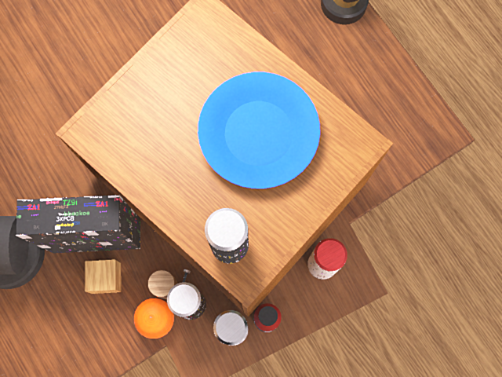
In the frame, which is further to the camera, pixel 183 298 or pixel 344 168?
pixel 183 298

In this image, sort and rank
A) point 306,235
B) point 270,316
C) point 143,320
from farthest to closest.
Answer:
point 143,320 → point 270,316 → point 306,235

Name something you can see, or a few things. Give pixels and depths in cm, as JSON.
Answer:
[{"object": "can", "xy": [230, 327], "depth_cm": 104.2}, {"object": "box", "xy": [78, 224], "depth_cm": 101.7}]

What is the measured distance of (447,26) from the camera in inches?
88.51

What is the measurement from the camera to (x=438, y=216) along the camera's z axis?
2099mm

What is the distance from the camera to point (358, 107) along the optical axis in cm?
126.6

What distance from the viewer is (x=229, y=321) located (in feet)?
3.43

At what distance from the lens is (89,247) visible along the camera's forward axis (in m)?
1.16

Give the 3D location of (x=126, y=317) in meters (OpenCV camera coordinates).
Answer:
(-0.218, 0.226, 1.178)

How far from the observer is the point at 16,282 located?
116.0cm

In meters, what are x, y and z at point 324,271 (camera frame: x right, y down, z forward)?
(0.118, 0.133, 1.080)

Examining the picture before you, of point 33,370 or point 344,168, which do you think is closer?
point 344,168

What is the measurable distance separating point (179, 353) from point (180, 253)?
173mm

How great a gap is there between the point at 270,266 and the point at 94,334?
0.40 m

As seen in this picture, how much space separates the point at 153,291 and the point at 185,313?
105 mm

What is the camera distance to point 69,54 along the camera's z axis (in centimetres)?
129.3

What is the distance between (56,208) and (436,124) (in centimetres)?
70.1

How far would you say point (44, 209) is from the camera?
1.02 meters
